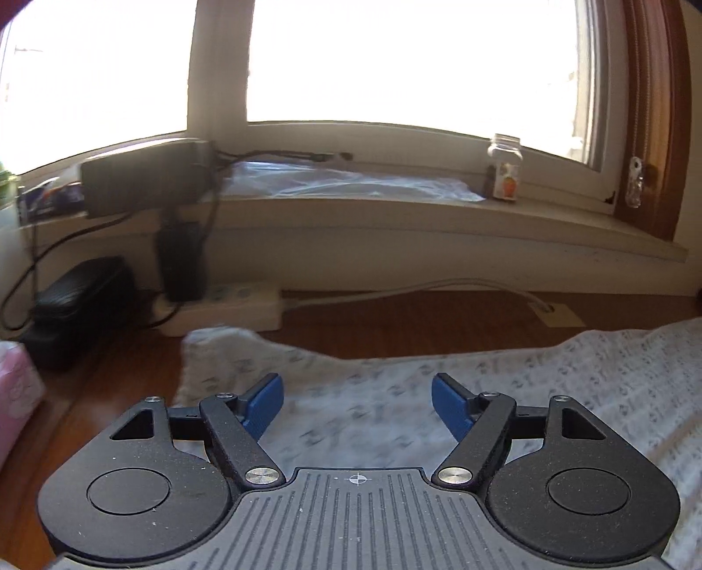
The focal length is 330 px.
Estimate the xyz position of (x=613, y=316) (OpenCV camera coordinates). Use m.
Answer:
(0.357, 0.024, 0.357)

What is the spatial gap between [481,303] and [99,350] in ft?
1.340

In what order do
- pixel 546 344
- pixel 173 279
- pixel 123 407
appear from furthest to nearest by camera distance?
1. pixel 546 344
2. pixel 173 279
3. pixel 123 407

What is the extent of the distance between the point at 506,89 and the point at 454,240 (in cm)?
27.5

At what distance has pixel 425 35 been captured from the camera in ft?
1.089

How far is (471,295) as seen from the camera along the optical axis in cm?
37.8

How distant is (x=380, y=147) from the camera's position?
38.6 cm

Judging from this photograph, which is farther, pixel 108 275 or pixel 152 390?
pixel 108 275

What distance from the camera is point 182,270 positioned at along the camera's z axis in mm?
255

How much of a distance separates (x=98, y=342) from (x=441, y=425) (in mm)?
302

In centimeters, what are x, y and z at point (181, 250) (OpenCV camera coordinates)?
(-15.1, -4.2, 24.8)

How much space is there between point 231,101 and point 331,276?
0.257 meters

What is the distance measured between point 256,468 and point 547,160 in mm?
534

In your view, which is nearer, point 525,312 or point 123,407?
point 123,407

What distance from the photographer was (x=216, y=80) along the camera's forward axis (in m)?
0.313

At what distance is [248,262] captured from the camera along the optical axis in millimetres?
320

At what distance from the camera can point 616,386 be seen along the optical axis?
0.224 meters

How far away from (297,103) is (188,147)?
0.623ft

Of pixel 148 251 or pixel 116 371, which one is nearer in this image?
pixel 116 371

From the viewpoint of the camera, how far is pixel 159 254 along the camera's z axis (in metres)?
0.243

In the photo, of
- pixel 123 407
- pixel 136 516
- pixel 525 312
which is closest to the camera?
pixel 136 516

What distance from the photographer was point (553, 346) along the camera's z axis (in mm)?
295

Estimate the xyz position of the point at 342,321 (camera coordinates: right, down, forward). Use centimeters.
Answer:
(-1.5, 2.1, 31.4)
